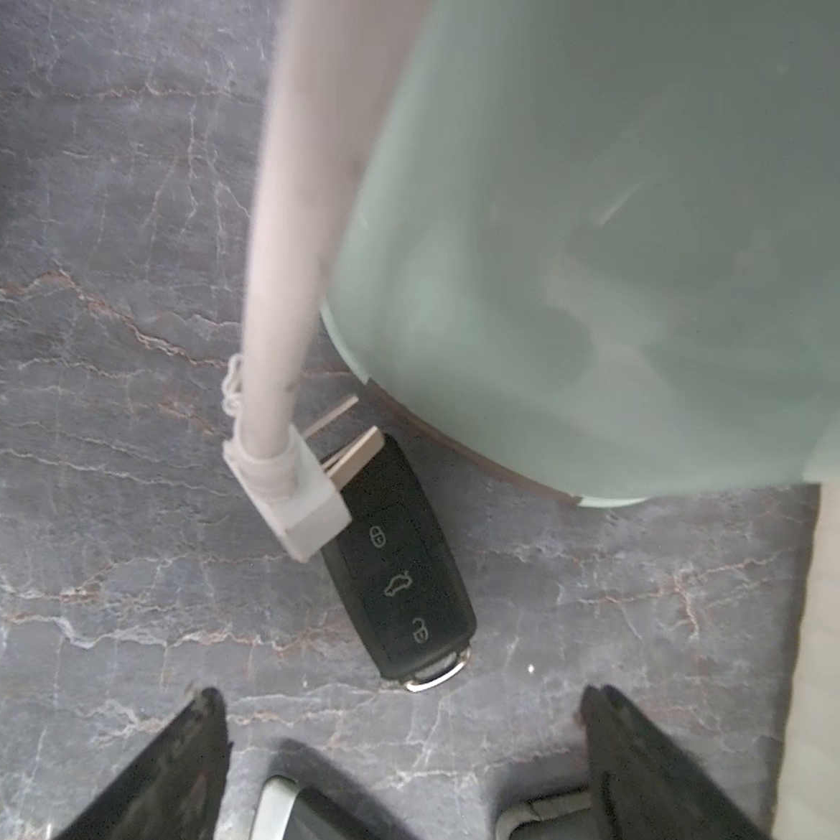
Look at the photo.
Approach-axis distance from fingertips to the car key at x=388, y=558, please.
4.4cm
